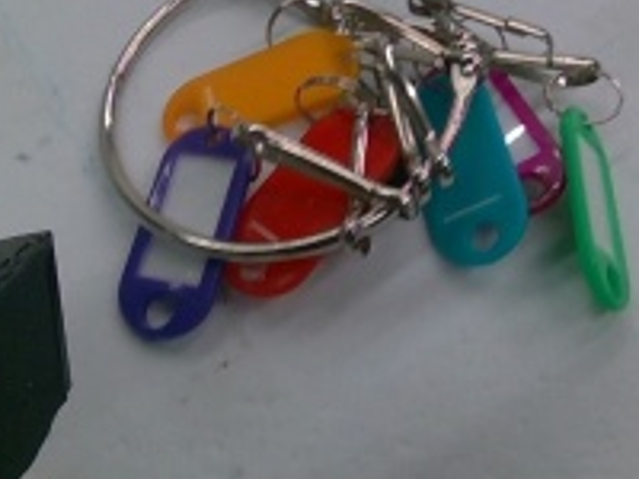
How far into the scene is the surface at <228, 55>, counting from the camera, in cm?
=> Approx. 17.6cm.
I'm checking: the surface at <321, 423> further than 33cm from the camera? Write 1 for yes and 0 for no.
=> 0
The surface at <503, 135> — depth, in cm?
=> Approx. 15.1cm.
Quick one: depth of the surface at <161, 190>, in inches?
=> Approx. 6.0in.
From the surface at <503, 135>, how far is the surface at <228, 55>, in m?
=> Approx. 0.072m.
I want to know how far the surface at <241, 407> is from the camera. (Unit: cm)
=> Approx. 13.9cm.
